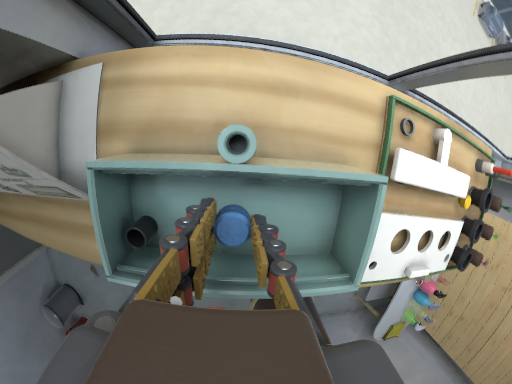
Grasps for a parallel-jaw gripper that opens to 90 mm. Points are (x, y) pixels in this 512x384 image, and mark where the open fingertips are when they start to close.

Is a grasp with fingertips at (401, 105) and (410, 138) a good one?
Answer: No

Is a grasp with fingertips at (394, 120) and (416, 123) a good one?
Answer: Yes

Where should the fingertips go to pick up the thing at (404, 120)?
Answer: [[397, 118], [414, 135]]

